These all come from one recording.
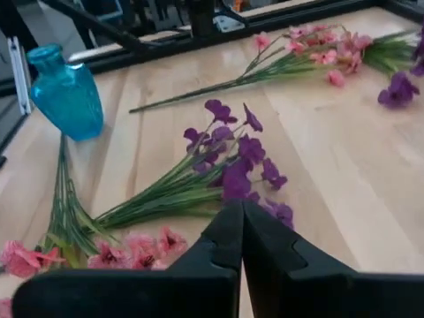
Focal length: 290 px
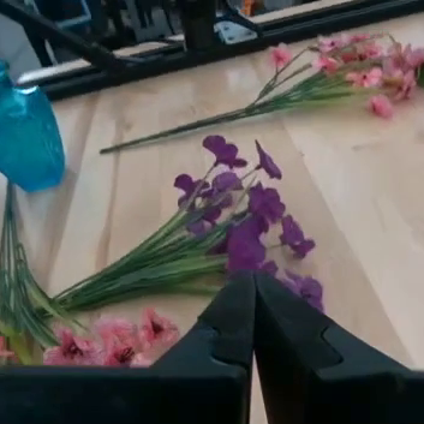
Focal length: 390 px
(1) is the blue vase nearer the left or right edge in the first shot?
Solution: Left.
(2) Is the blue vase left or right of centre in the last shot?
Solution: Left.
